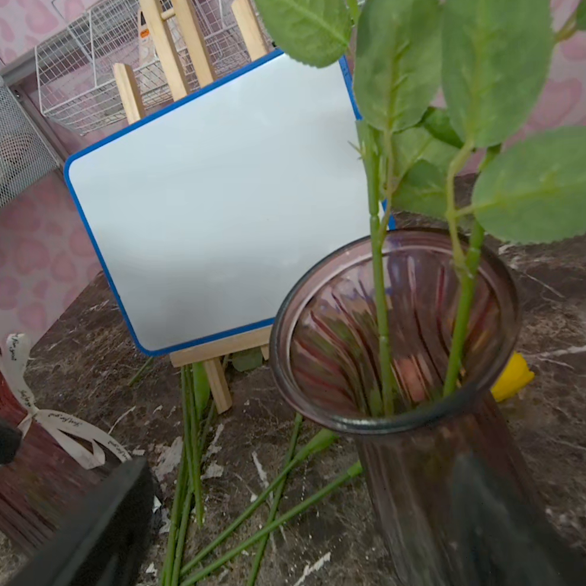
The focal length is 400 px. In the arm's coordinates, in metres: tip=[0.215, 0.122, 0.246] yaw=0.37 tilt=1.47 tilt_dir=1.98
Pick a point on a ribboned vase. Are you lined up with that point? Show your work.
Ribboned vase: pixel (25, 469)
Spot straight below the gripper: below the picture
Error right in the picture ≈ -0.255 m
Error up in the picture ≈ 0.113 m
Picture right, in the arm's axes = (cos(yaw), sin(yaw)) = (cos(0.37), sin(0.37)) = (0.932, 0.362)
Picture up, in the arm's axes = (-sin(yaw), cos(yaw)) = (-0.362, 0.932)
Move = error right × picture right + error up × picture up = -0.255 × (0.932, 0.362) + 0.113 × (-0.362, 0.932) = (-0.279, 0.013) m
Goal = tip + move = (0.215, 0.122) + (-0.279, 0.013) = (-0.064, 0.135) m
Distance to move = √((-0.279)² + 0.013²) = 0.279 m
Lined up (within 0.02 m)? 0.279 ≥ 0.02, so no
